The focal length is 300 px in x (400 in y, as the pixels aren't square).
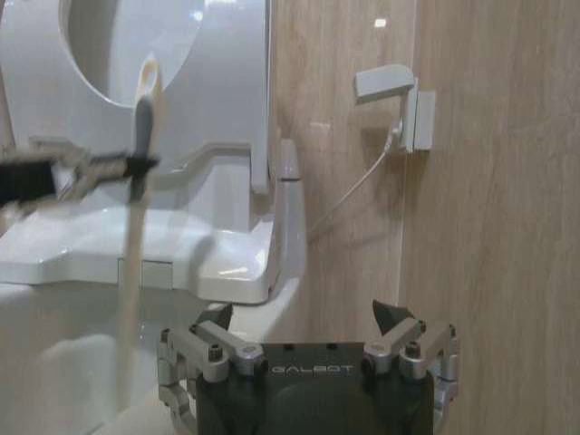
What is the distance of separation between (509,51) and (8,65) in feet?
2.094

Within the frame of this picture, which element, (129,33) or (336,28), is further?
(336,28)

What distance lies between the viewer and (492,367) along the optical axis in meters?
0.356

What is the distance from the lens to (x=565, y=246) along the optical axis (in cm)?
26.0

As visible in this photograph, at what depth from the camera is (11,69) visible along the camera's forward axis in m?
0.392

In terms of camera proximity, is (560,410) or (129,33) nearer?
(560,410)

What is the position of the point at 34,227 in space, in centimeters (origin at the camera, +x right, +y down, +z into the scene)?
(-37.9, 0.3, 42.5)

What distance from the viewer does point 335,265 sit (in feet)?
2.434

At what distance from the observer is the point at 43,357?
39.2 centimetres

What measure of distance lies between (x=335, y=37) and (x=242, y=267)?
53.9cm

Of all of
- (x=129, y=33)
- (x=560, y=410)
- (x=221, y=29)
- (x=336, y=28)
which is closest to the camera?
(x=560, y=410)

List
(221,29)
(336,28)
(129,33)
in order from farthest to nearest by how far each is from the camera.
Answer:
(336,28) > (129,33) > (221,29)

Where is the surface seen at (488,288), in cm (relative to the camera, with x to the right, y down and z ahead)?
(24.8, 6.0, 36.7)

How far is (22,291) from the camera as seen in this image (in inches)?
14.83

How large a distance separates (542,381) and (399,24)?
631 millimetres

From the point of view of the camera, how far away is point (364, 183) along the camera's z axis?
728mm

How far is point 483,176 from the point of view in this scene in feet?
1.256

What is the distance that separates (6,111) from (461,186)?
659 mm

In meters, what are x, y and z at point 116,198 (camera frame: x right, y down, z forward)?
(-0.269, -0.031, 0.443)

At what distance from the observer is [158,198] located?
0.436 metres

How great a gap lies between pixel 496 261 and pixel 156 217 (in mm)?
461

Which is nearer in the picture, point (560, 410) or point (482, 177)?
point (560, 410)

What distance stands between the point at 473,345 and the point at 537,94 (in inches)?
9.66
